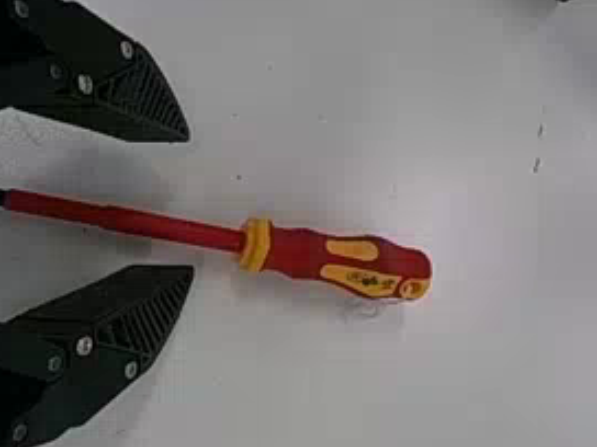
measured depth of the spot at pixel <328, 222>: 254 millimeters.
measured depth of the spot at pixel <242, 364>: 212 millimeters.
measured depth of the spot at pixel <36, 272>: 180 millimeters.
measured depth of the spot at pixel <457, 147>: 326 millimeters.
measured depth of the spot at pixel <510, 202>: 345 millimeters.
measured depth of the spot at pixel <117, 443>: 181 millimeters.
